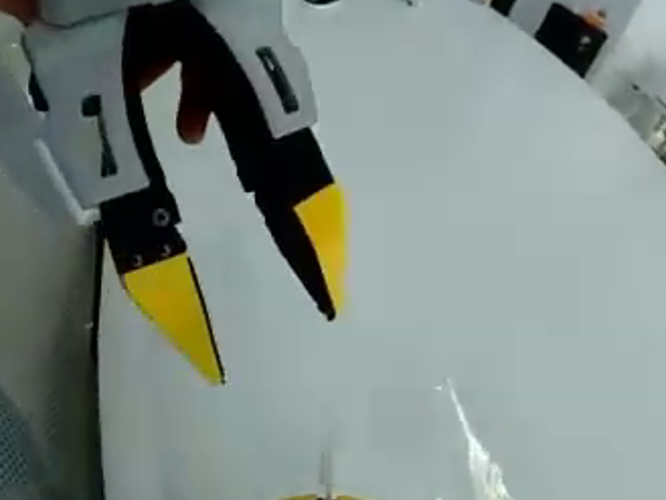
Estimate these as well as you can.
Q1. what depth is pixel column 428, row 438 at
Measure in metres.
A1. 0.243 metres.

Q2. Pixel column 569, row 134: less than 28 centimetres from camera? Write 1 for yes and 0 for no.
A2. 0

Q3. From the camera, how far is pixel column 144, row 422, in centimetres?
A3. 20.2 centimetres.

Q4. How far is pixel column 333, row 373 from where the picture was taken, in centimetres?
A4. 25.7 centimetres.

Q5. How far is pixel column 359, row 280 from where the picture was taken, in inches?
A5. 12.3 inches.

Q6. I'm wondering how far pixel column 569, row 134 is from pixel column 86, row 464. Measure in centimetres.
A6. 83.2 centimetres.

